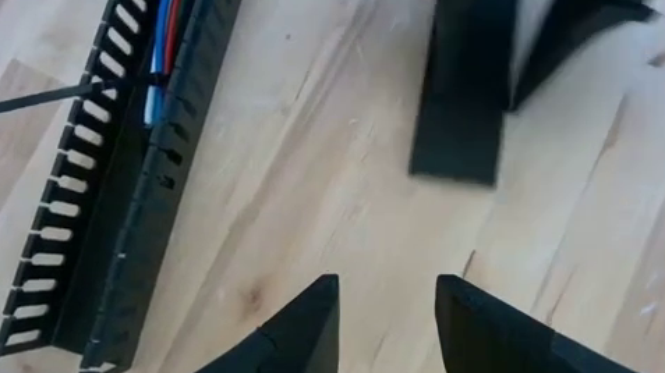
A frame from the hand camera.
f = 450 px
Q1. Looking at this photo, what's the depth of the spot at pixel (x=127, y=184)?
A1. About 26 centimeters.

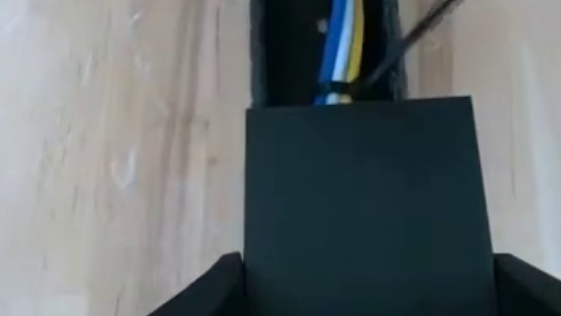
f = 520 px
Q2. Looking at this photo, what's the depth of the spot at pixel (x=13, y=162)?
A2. About 22 centimeters.

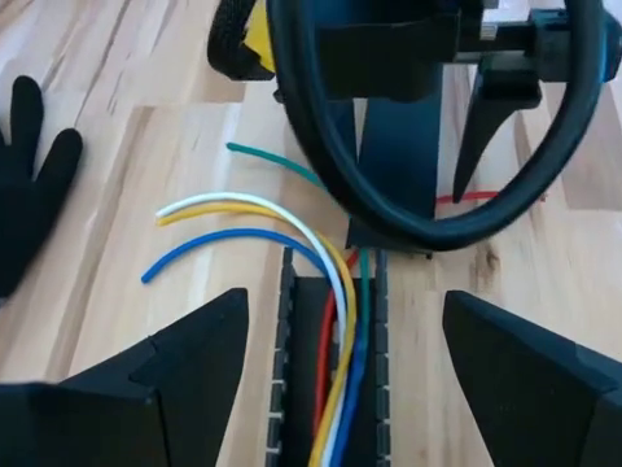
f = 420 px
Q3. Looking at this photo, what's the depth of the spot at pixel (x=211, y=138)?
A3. About 31 centimeters.

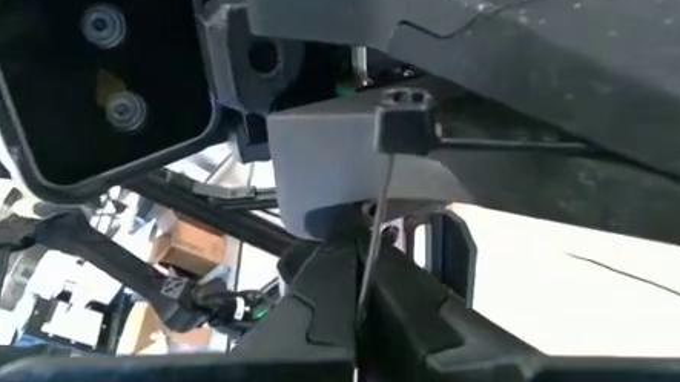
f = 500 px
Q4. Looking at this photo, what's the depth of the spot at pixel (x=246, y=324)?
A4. About 86 centimeters.

